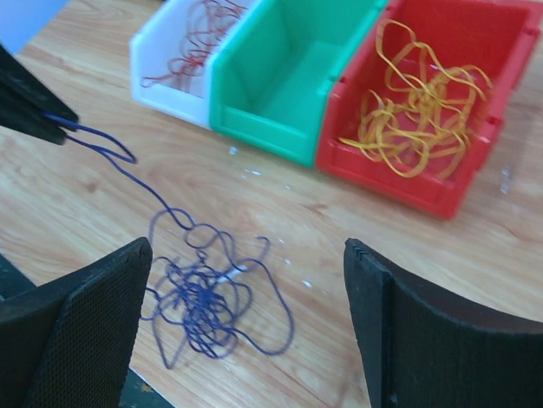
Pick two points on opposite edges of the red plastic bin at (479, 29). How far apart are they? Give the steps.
Physical span ≈ 12.1 cm
Edge pixels: (355, 54), (502, 116)
Span in pixels = √((502 − 355)² + (116 − 54)²) = 160 px
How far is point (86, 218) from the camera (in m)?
0.411
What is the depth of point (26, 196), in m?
0.453
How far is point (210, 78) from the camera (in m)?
0.358
